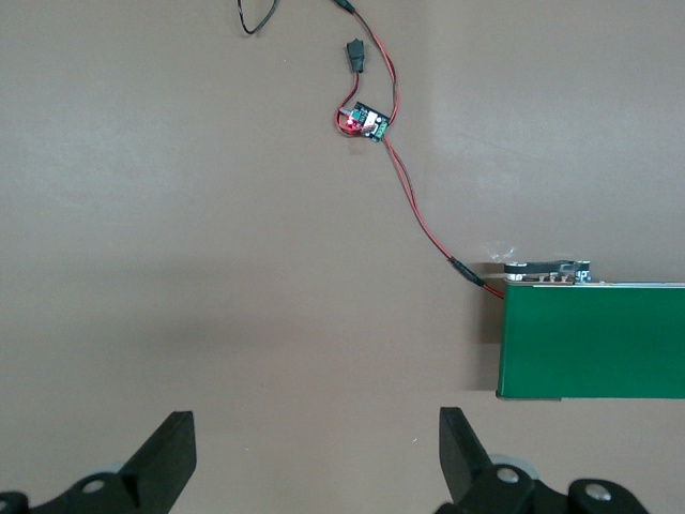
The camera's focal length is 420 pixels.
[INFO] the small circuit board seen at [367, 120] real width: 34 mm
